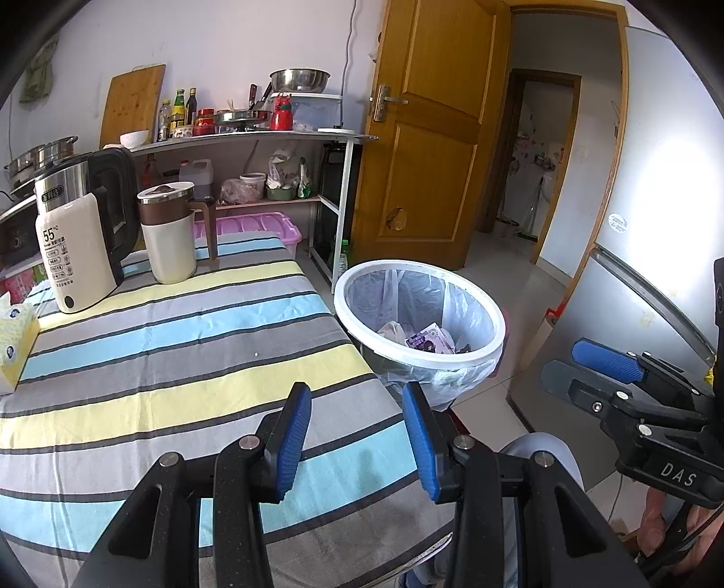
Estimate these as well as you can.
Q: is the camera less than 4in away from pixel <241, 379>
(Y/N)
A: N
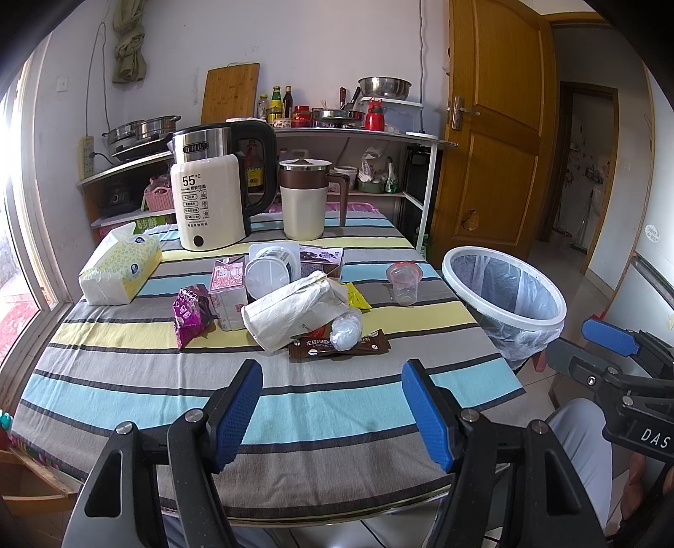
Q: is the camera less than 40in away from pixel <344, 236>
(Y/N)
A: Y
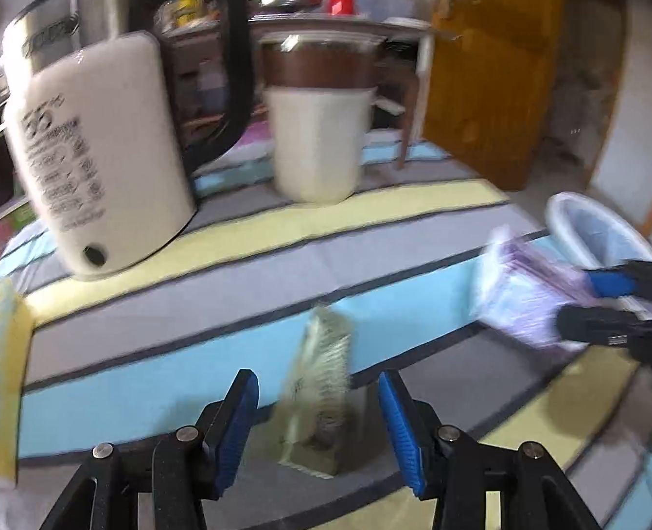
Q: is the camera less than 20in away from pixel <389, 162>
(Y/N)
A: Y
